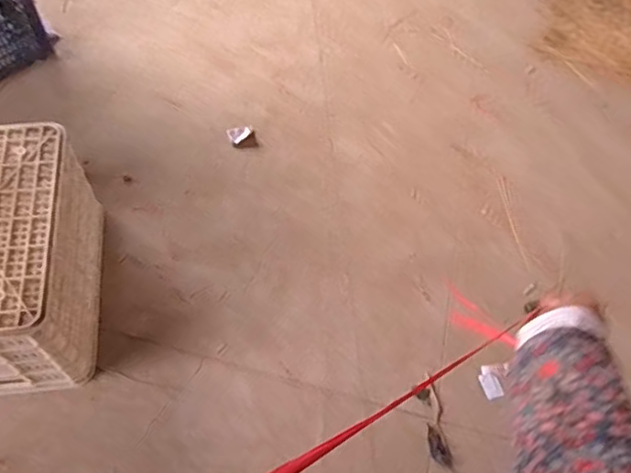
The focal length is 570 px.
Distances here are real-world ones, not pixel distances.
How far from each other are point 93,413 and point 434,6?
2.051 meters

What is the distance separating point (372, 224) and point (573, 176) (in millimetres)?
739

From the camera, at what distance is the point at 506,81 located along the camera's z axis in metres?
2.261

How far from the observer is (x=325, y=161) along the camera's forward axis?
201.2cm

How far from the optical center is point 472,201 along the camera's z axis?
194.8 cm

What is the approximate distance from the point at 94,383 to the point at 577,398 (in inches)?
53.02

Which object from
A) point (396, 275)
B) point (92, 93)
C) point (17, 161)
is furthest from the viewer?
point (92, 93)

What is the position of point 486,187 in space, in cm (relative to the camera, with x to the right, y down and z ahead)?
(57.8, -16.8, 198.3)

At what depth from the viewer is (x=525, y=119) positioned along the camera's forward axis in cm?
215.4

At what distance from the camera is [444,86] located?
2.217 metres

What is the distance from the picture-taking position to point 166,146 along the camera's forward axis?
1.992 meters

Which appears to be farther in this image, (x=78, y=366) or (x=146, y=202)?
(x=146, y=202)

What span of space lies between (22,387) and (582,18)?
2.497 meters

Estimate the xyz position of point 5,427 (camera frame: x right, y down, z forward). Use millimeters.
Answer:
(-806, 498, 1450)

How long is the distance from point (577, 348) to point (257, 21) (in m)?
2.117

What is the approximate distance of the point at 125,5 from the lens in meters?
2.319

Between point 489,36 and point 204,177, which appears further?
point 489,36

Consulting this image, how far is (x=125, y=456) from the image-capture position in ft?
4.694

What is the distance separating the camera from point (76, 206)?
1.547 metres

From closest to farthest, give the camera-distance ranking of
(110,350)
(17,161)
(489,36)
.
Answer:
(17,161)
(110,350)
(489,36)

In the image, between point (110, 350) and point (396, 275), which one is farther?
point (396, 275)

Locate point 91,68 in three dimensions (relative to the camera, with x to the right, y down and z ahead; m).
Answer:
(-0.856, -0.642, 2.144)

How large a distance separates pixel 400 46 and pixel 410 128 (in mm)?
422
